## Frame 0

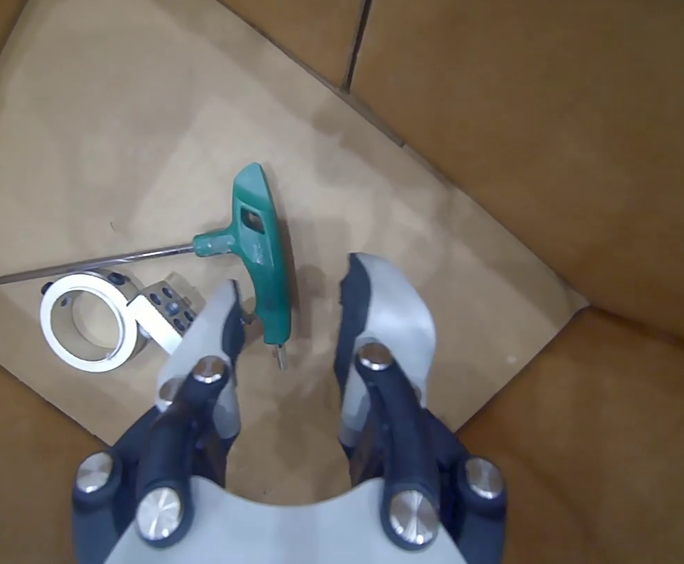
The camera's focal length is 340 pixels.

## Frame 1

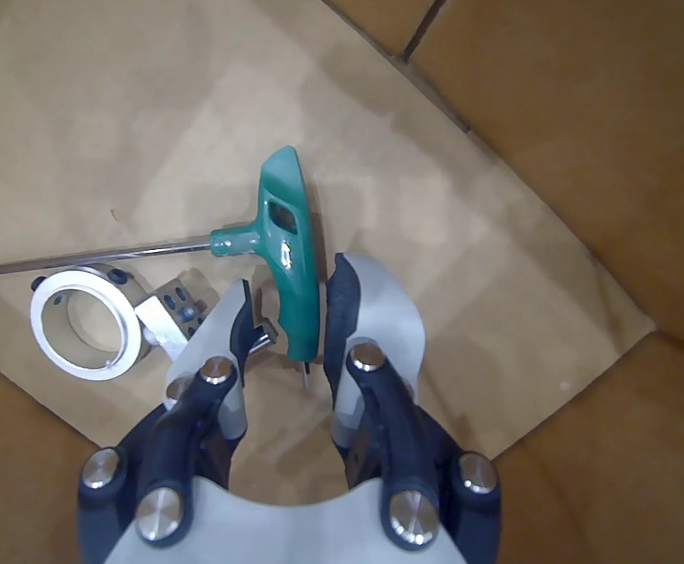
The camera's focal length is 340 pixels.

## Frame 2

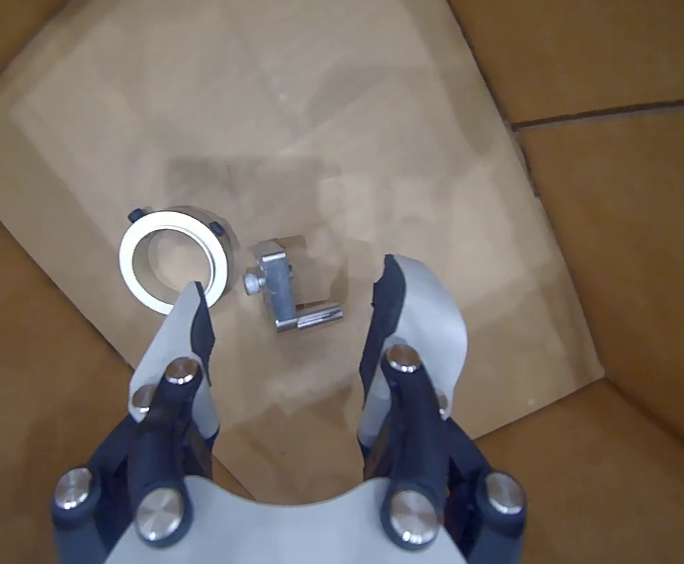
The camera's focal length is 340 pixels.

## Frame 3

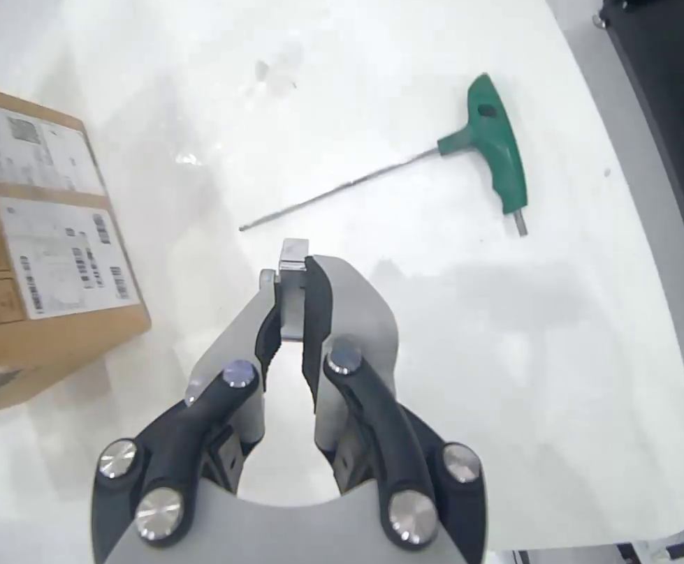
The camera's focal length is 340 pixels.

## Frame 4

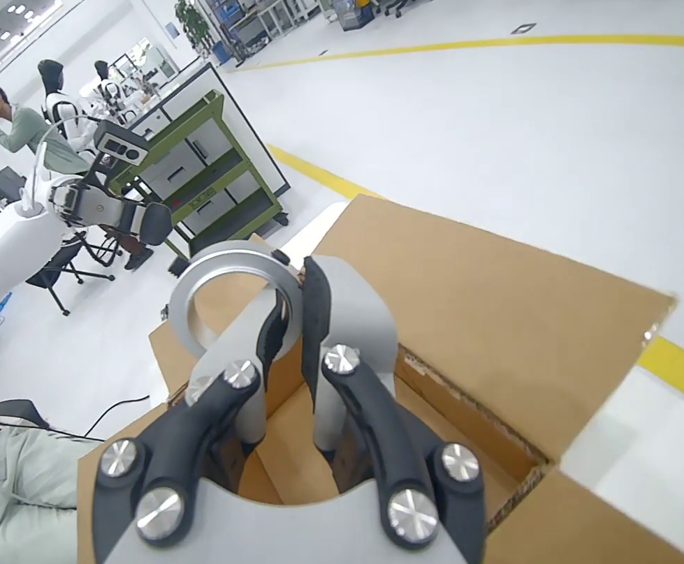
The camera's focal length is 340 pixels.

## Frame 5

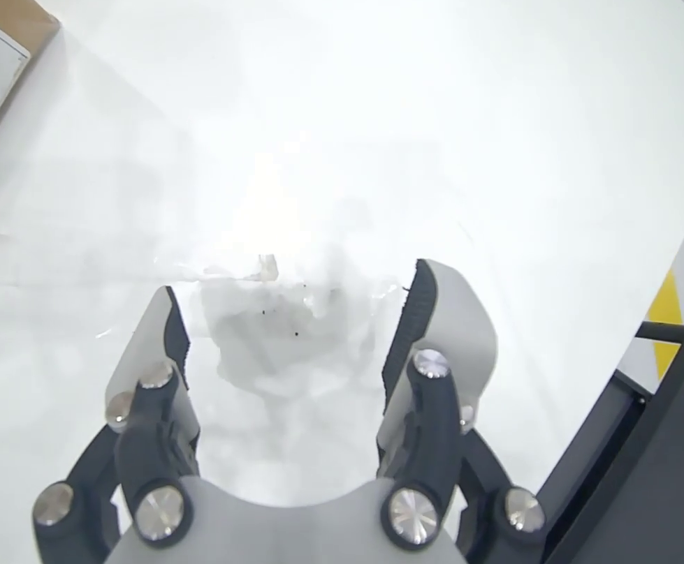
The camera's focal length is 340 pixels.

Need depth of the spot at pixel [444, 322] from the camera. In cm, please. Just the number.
8.5
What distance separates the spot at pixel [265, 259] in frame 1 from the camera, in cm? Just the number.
12.0
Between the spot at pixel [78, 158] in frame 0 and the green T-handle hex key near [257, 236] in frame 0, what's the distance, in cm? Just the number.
9.4
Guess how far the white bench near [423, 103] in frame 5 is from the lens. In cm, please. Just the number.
15.0
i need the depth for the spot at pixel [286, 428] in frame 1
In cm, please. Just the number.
15.3
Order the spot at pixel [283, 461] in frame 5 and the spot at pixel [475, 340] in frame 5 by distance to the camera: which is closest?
spot at pixel [475, 340] in frame 5
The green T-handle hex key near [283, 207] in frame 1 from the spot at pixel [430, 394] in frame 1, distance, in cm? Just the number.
10.2
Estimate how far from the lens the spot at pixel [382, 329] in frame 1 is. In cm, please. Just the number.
9.4
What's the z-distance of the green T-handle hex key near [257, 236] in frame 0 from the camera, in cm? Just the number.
13.4
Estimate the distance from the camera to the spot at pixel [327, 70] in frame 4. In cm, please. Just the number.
313.9
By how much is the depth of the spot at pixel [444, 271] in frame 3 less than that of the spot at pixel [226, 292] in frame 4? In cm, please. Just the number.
22.7
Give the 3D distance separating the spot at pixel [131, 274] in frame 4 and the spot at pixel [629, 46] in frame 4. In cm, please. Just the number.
332.8
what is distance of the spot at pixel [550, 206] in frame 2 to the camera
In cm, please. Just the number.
15.2
